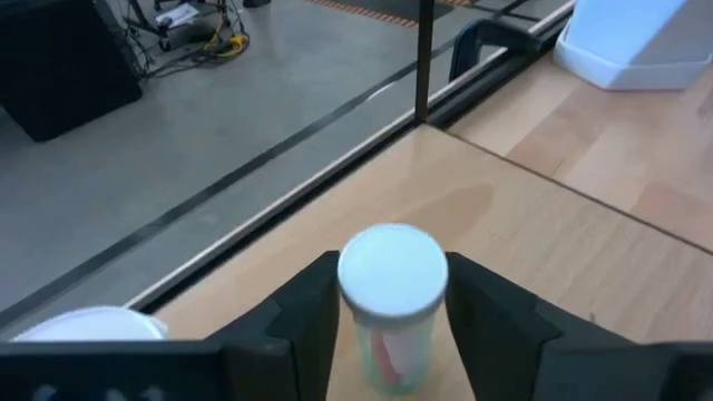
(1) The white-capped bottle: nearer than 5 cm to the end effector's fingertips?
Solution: yes
